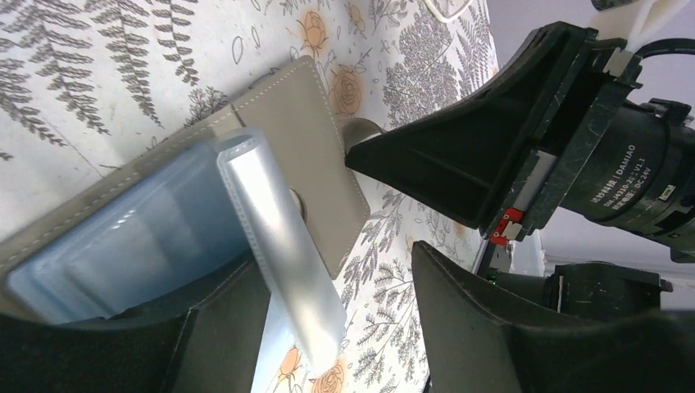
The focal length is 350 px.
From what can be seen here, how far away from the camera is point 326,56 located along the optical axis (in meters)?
0.20

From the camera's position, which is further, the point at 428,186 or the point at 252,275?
the point at 428,186

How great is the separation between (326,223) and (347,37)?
115 millimetres

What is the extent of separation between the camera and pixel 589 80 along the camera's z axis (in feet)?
0.49

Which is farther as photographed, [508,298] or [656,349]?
[508,298]

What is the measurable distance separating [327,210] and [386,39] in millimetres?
137

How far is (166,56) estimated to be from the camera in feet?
0.42

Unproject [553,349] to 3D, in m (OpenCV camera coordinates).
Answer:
(0.029, 0.021, 0.049)

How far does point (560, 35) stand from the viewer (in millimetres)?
146

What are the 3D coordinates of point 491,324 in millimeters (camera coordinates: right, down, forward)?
(28, 25, 69)

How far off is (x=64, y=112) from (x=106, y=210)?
32 mm

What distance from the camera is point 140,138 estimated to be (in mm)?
122

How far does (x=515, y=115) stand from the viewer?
166 mm

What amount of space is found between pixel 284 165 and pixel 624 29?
159 millimetres

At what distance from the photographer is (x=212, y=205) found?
0.412ft

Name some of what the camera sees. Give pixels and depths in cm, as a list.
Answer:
- shiny grey leaf [283,246]: 11.2 cm
- grey-beige cover [307,139]: 18.6 cm

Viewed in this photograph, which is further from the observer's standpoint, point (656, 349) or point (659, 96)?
point (659, 96)

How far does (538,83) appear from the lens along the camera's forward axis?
0.16 meters
